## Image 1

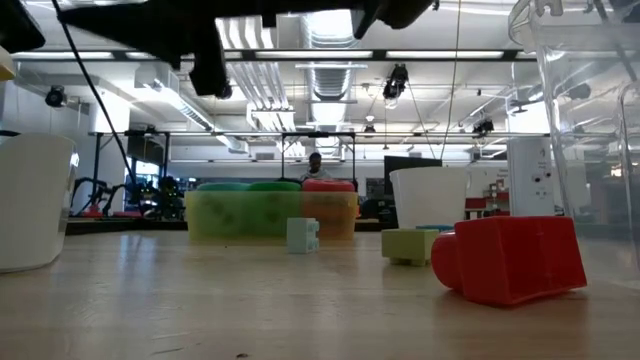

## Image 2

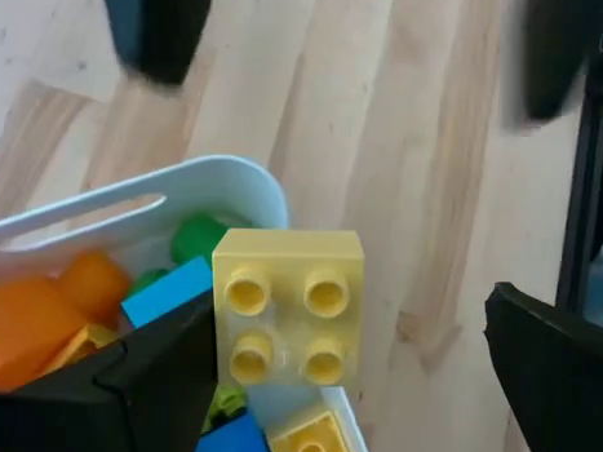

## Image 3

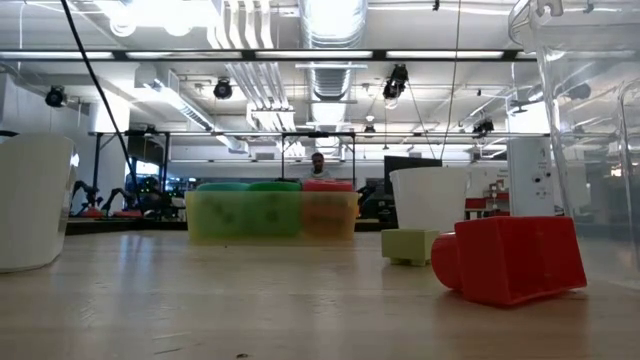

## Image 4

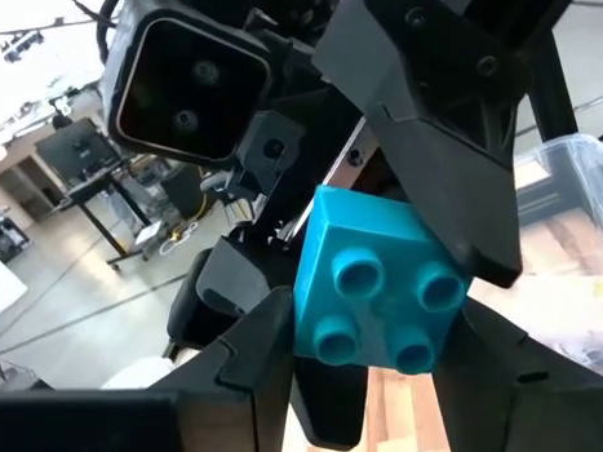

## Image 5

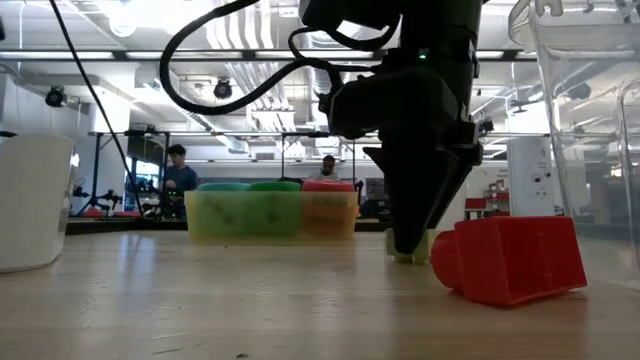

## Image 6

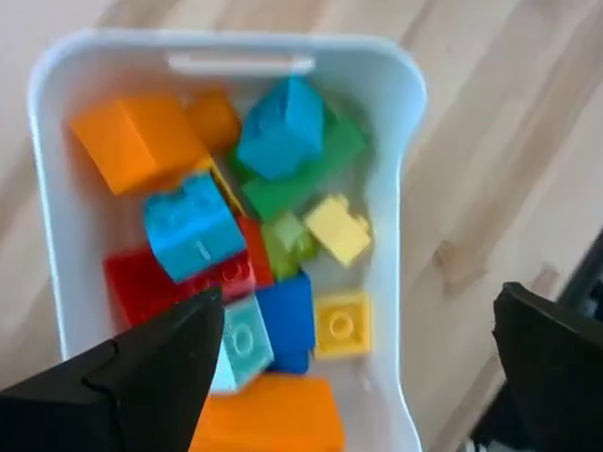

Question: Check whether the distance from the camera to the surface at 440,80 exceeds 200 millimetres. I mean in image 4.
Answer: No

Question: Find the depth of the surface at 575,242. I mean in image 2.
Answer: 252 millimetres

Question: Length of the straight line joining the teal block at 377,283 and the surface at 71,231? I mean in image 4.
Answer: 6615 millimetres

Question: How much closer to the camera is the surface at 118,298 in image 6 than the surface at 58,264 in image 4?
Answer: 5427 millimetres

